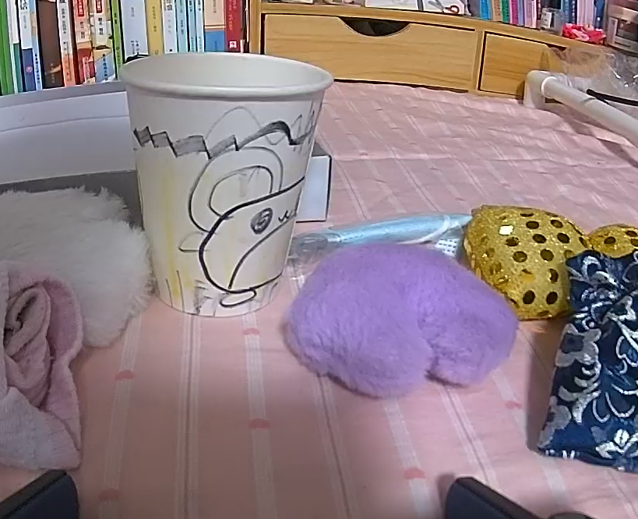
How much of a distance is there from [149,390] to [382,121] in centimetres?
35.0

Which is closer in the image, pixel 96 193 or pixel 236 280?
pixel 236 280

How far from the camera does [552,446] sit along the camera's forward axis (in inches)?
6.31

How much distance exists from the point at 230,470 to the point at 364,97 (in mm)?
449

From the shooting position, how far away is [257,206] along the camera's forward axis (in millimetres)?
197

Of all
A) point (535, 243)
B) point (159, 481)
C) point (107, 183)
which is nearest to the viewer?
point (159, 481)

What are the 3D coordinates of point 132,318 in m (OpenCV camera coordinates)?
(-0.070, 0.021, 0.210)

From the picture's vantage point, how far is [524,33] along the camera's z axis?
60.3cm

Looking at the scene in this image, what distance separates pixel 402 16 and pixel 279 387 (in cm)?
51.2

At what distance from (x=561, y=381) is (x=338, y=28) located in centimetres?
49.1

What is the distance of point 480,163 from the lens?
399mm

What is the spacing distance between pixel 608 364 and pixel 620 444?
27 mm

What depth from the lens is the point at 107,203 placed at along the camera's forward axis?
22.5 cm

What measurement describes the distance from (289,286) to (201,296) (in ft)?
0.138

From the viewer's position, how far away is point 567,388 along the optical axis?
16.9 cm

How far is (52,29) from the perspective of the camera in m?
0.558

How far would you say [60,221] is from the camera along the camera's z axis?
20.2 centimetres

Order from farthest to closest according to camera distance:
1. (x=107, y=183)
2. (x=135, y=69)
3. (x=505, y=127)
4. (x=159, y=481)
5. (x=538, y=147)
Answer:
1. (x=505, y=127)
2. (x=538, y=147)
3. (x=107, y=183)
4. (x=135, y=69)
5. (x=159, y=481)

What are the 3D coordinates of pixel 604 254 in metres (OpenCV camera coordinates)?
(0.113, -0.005, 0.210)

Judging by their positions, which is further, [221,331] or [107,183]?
[107,183]

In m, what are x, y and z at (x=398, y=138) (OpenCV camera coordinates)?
(0.060, -0.092, 0.432)

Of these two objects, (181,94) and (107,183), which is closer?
(181,94)

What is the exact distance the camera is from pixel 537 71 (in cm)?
59.0
